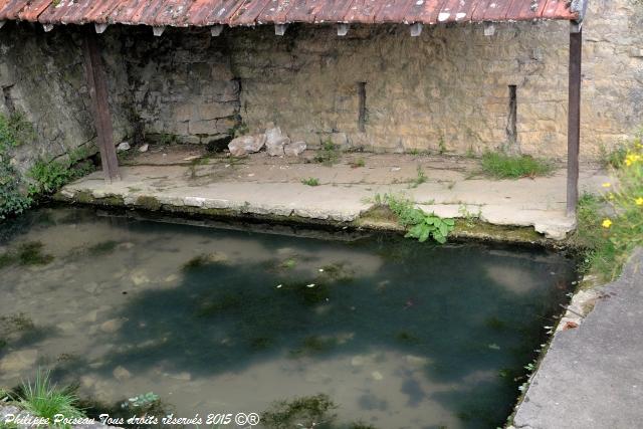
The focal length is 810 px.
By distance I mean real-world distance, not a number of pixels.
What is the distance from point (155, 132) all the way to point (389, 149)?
3.44 meters

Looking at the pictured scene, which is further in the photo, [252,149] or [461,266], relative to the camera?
[252,149]

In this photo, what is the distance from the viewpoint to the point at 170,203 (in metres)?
9.21

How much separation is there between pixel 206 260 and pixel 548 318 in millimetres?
3361

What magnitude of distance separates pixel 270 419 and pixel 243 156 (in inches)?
217

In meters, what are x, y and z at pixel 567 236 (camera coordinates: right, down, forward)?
(2.29, 0.21, 7.56)

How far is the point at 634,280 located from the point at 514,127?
3.27 meters

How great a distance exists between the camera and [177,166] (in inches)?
409

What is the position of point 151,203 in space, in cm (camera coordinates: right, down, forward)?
(-195, -13, 928)

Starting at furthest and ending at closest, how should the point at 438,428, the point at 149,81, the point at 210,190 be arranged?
1. the point at 149,81
2. the point at 210,190
3. the point at 438,428

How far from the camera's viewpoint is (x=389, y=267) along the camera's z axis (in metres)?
7.66

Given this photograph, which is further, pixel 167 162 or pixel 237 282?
pixel 167 162

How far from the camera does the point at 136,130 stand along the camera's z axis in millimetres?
11352

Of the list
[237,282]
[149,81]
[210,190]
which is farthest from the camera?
[149,81]

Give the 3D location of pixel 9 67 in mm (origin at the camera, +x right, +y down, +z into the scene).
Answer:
(-3663, -1722, 9500)

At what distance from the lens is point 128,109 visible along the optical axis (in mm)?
11250

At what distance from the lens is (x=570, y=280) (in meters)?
7.10

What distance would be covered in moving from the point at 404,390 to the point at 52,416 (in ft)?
7.99

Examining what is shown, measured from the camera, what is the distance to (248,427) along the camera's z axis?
5523mm

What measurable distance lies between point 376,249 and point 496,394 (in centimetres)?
256

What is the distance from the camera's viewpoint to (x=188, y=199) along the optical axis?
909 cm

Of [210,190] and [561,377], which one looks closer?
[561,377]

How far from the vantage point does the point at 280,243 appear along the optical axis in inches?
327
